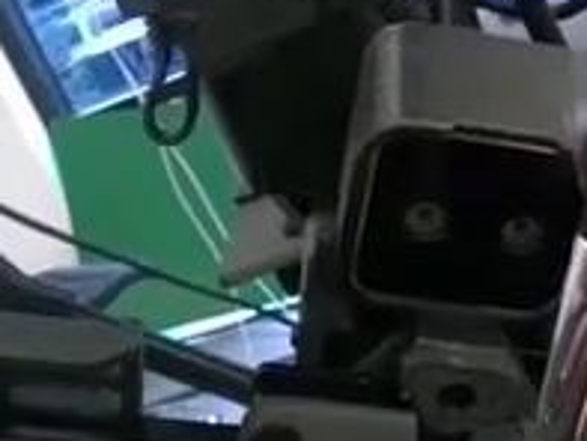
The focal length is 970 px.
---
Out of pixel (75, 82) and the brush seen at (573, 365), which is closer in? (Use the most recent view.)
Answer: the brush seen at (573, 365)
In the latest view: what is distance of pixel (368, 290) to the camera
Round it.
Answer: ~19 centimeters
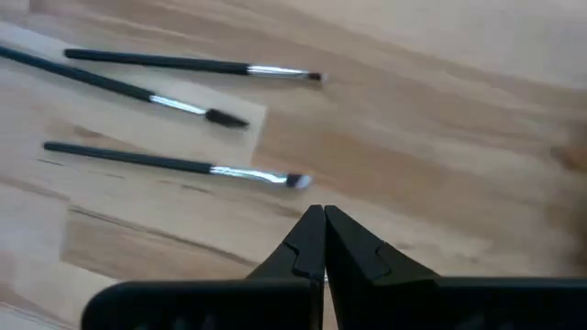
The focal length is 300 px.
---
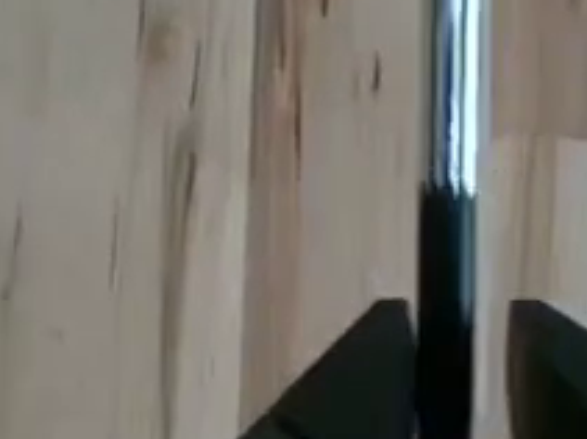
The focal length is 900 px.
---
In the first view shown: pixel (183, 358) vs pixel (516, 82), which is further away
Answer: pixel (183, 358)
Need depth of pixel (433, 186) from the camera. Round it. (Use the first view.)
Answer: ~17 centimeters
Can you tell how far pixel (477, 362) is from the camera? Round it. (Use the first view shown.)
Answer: ~18 centimeters
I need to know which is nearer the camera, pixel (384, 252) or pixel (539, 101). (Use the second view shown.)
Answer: pixel (384, 252)
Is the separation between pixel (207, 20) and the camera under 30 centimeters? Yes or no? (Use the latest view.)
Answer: yes
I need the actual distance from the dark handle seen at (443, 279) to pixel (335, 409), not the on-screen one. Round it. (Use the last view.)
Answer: ~2 centimeters
